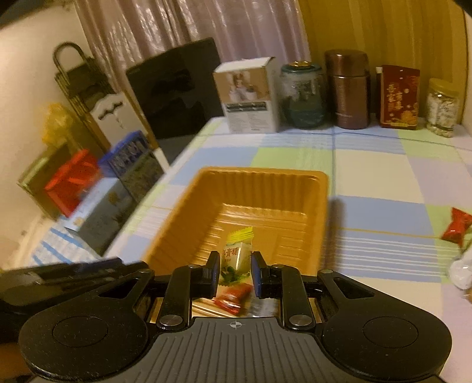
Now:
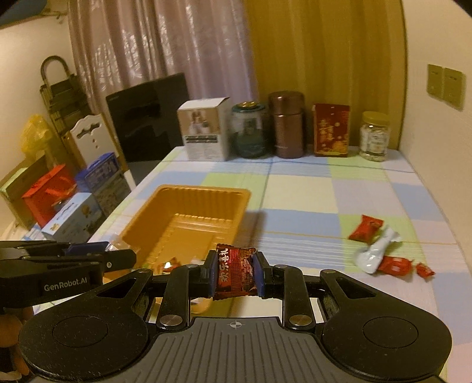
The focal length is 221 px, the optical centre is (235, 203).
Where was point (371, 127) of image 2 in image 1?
[440, 97]
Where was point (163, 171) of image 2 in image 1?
[202, 148]
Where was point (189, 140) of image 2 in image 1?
[231, 109]
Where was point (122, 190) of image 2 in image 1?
[154, 171]
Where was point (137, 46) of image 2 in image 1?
[154, 19]
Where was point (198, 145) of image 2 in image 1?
[243, 115]
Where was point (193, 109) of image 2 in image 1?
[234, 71]
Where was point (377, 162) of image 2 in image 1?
[446, 138]
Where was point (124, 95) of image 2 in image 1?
[146, 66]
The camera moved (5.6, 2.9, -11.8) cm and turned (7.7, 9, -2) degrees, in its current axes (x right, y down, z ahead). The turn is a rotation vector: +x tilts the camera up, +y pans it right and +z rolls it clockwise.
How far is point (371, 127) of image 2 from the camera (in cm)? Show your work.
In image 1: (440, 97)
Lens distortion: too large to triangulate
Estimated depth ≈ 54.2 cm
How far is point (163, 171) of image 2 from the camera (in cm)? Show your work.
In image 1: (202, 148)
Lens distortion: small
Without the rotation = (202, 148) rotated by (-7.7, -9, 2) degrees = (168, 176)
Disparity in x = 168 - 163 = 5 px, too small to triangulate
Estimated depth ≈ 69.9 cm
